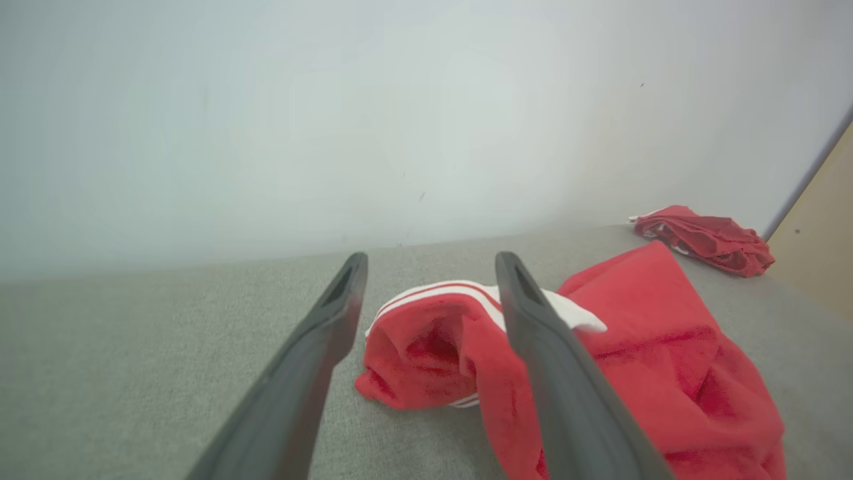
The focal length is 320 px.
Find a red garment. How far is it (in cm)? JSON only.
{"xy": [706, 237], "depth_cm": 40.8}
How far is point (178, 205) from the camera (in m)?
0.402
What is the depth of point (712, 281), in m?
0.389
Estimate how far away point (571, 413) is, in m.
0.062
